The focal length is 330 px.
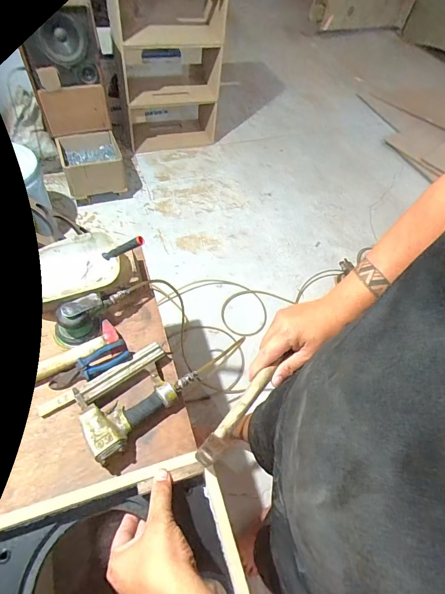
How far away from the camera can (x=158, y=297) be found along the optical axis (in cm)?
142.3

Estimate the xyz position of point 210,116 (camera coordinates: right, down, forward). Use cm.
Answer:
(-7.5, -112.2, 208.2)

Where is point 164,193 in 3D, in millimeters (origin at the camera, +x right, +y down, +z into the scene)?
(-312, -560, 1816)

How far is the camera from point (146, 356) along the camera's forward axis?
0.76m

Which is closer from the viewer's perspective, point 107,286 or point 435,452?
point 435,452

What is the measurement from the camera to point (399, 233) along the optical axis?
1.328 ft

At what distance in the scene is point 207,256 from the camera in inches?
63.45

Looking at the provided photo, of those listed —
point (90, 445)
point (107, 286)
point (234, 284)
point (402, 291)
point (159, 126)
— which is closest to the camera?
point (402, 291)

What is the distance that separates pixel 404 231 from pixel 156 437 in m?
0.59

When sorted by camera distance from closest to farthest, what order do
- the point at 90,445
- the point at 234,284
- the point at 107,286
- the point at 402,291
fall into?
the point at 402,291 → the point at 90,445 → the point at 107,286 → the point at 234,284

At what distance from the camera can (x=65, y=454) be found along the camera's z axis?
65.7 centimetres

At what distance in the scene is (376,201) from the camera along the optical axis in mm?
1976

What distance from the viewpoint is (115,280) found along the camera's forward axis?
82.1 cm

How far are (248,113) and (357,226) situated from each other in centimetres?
117.3

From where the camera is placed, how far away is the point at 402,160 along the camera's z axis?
2.21 m

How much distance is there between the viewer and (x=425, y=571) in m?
0.15

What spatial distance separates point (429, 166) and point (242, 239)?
1.45 metres

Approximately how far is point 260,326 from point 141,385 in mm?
761

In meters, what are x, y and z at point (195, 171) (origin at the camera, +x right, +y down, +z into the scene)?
(-0.161, -0.737, 1.971)

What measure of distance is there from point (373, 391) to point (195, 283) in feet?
4.21

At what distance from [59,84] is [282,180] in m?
1.22

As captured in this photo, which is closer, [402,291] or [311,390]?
[402,291]

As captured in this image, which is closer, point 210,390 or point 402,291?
point 402,291
